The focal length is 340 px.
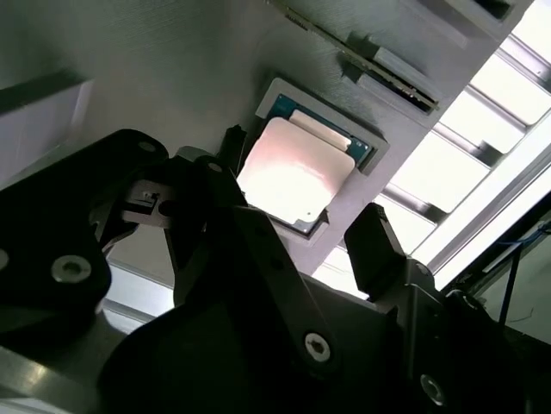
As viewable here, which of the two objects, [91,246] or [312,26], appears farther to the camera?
[312,26]

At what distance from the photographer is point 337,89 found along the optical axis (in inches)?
5.77

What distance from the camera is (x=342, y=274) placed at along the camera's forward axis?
0.699 feet

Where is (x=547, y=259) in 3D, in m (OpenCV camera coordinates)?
(0.867, 0.174, 1.070)

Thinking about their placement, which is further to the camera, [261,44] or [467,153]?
[467,153]

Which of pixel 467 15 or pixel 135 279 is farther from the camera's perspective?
pixel 135 279

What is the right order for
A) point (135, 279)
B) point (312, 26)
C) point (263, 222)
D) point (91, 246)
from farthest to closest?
point (135, 279) → point (312, 26) → point (263, 222) → point (91, 246)

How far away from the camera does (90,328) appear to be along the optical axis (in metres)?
0.063

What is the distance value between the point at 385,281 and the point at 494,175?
0.102m

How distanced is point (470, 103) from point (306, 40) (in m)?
0.083

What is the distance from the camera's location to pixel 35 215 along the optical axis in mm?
70

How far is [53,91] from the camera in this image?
12.7 centimetres

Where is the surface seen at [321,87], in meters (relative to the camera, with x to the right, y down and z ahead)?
(0.020, -0.050, 0.147)

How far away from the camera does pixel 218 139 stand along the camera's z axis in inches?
6.29

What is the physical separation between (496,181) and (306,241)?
10.4cm

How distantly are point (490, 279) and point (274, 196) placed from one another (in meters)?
1.222

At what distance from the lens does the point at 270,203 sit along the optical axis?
0.161 metres

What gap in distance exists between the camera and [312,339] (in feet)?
0.220

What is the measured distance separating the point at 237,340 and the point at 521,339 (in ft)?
5.620

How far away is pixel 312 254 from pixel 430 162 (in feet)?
0.260

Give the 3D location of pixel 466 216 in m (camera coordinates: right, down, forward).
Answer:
(0.106, 0.007, 0.188)

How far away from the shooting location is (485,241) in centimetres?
19.5

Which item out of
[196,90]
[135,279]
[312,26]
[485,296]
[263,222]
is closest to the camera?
[263,222]
